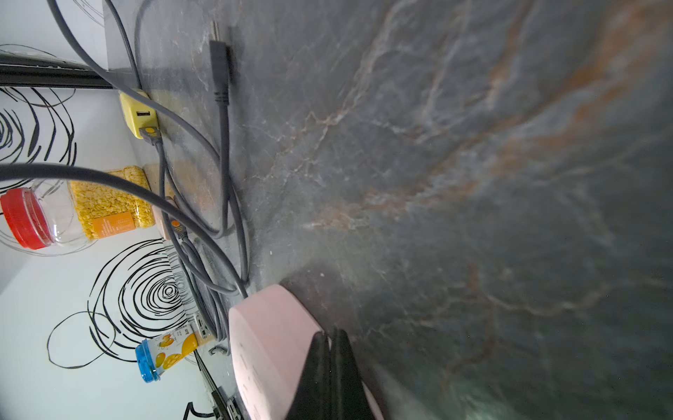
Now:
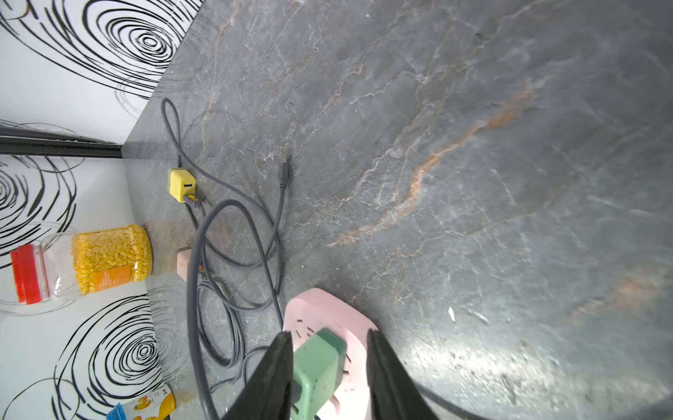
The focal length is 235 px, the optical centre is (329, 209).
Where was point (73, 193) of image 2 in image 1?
[70, 130]
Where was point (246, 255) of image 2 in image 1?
[212, 218]
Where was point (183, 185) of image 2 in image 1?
[136, 113]
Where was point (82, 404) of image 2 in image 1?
[118, 334]
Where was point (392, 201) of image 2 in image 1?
[485, 114]
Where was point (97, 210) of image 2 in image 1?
[99, 149]
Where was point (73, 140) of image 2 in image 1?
[56, 67]
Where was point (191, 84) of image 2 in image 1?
out of view
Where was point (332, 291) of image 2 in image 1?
[316, 311]
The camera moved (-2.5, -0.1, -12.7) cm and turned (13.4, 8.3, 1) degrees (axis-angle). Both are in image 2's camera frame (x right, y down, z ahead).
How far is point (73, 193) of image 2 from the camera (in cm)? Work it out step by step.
In image 1: (70, 130)
Lens distortion: small
With the camera's turn undone = (70, 130) rotated by (-13.4, -8.3, -1) degrees = (-3, 184)
Disparity in x = -3 - 73 = -76 px
Pixels from centre = -3 - 329 = -332 px
Depth = (focal length * move right - pixels from centre * move ahead) / disparity = (235 * (-2.5) - (-332) * (-12.7)) / (-76) = (-587.5 - 4216.4) / (-76) = -4803.9 / (-76) = 63.2 cm
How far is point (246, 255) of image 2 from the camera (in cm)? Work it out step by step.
In image 1: (212, 218)
Lens distortion: small
With the camera's turn undone = (212, 218) rotated by (-13.4, -8.3, -1) degrees = (160, 281)
Disparity in x = 160 - 246 = -86 px
Pixels from centre = 160 - 329 = -169 px
Depth = (focal length * move right - pixels from centre * move ahead) / disparity = (235 * (-2.5) - (-169) * (-12.7)) / (-86) = (-587.5 - 2146.3) / (-86) = -2733.8 / (-86) = 31.8 cm
